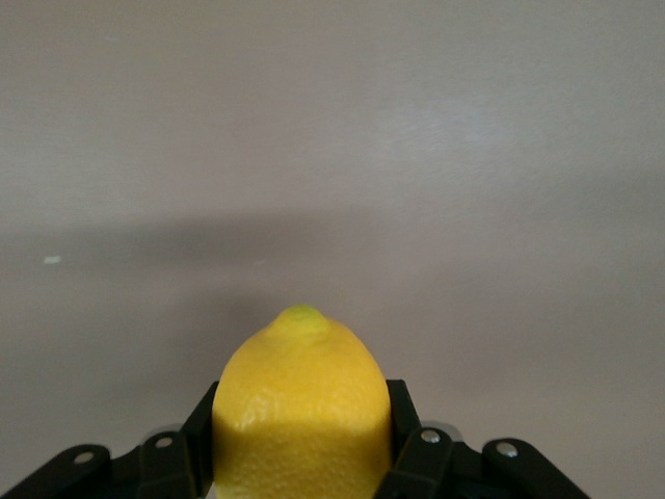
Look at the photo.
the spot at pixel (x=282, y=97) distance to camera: 0.23 meters.
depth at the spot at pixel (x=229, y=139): 0.24 meters.
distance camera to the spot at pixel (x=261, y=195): 0.24 meters.
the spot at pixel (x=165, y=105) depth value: 0.23 meters.
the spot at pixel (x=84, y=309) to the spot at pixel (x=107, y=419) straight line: 0.08 meters.
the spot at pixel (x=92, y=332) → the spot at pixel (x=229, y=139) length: 0.15 meters.
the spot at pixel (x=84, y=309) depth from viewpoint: 0.25 meters.
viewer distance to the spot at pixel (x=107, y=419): 0.26 meters.
